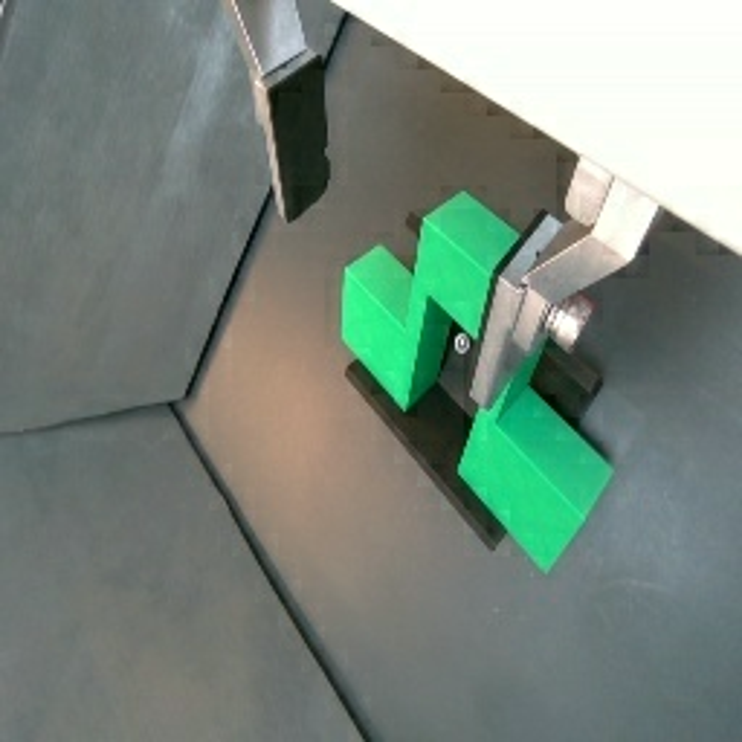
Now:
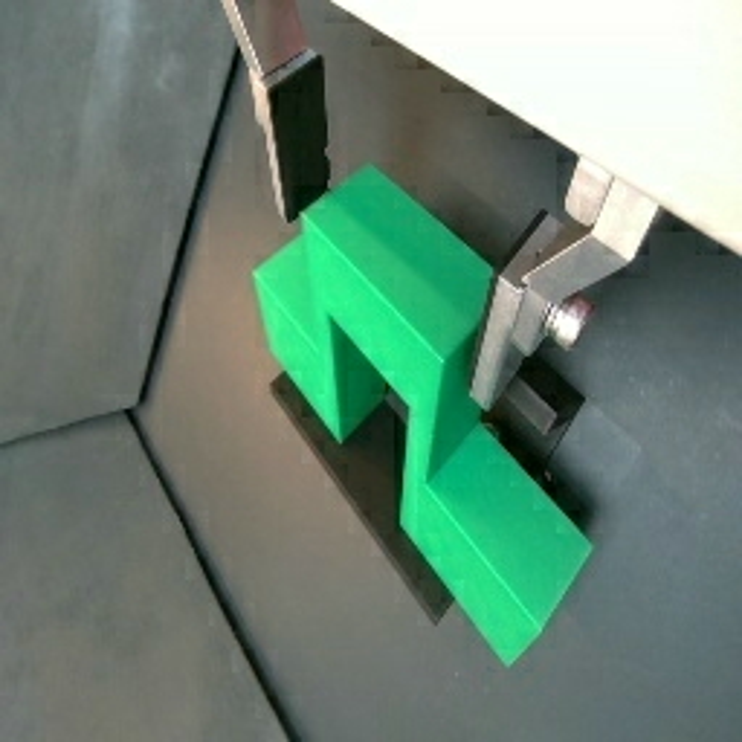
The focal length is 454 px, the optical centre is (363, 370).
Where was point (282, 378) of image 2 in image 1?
[355, 363]
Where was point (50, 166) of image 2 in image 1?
[135, 176]
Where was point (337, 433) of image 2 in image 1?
[404, 403]
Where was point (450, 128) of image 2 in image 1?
[499, 179]
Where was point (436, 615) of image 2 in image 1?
[492, 542]
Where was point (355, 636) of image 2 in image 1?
[401, 589]
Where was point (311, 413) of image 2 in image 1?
[380, 390]
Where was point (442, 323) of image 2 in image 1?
hidden
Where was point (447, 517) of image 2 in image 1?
[516, 452]
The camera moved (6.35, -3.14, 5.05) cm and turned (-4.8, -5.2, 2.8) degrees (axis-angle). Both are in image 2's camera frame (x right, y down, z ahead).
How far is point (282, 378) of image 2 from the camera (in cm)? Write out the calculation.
In image 1: (355, 363)
Lens distortion: small
With the camera's turn undone = (355, 363) rotated by (4.8, 5.2, -2.8) degrees = (395, 324)
Parallax in x = 395 - 282 = 113 px
Pixels from centre = 395 - 363 = 32 px
Depth = (focal length * move right - pixels from centre * move ahead) / parallax = (454 * 6.35 - 32 * 5.05) / 113 = (2882.9 - 161.6) / 113 = 2721.3 / 113 = 24.1 cm
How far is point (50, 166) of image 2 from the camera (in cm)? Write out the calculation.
In image 1: (135, 176)
Lens distortion: small, but non-square pixels can throw off triangulation
Depth by eye: about 31.4 cm
